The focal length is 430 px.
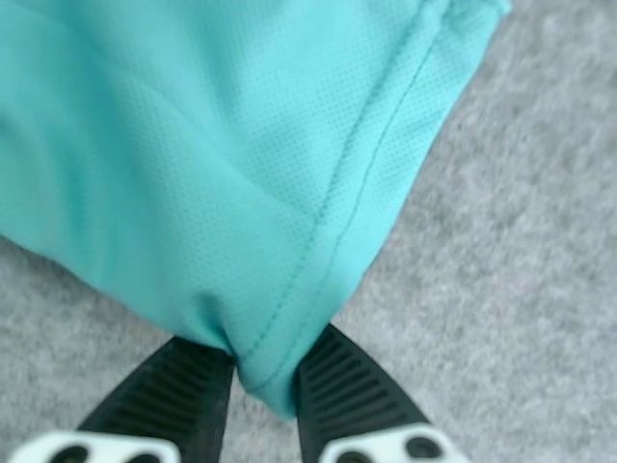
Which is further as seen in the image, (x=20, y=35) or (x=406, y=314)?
(x=406, y=314)

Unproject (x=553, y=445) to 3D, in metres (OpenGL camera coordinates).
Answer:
(0.079, -0.071, -0.144)

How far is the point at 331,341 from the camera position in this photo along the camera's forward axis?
0.108 metres

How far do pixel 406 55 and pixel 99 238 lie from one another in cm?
9.4

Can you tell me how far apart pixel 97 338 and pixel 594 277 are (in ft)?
0.505

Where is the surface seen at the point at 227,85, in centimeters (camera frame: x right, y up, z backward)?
(-2.2, 3.7, -11.0)

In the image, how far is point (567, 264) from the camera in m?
0.137

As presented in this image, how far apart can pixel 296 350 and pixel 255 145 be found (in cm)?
5.3

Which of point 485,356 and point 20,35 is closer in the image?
point 20,35

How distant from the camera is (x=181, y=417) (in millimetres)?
83

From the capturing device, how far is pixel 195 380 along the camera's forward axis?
9.3 centimetres

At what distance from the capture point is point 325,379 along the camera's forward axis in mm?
96

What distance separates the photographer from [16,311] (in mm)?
128

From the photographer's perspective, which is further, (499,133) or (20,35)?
(499,133)

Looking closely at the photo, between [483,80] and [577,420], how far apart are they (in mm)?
114

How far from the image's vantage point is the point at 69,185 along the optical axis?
11.3 centimetres

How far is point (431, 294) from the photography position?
0.447 feet

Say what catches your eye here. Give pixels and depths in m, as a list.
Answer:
- teal shirt (242,164): 0.111 m
